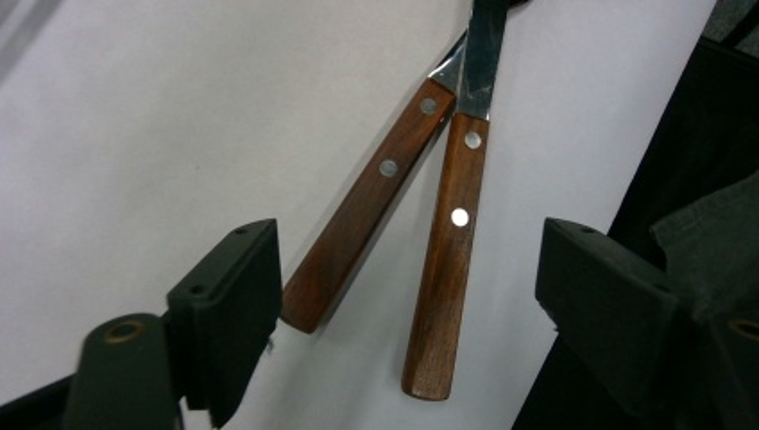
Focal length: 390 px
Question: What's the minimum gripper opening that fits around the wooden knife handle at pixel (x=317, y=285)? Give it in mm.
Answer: 15

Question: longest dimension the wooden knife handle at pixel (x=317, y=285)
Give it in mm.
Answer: 98

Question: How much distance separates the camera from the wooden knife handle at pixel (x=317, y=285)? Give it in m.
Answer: 0.13

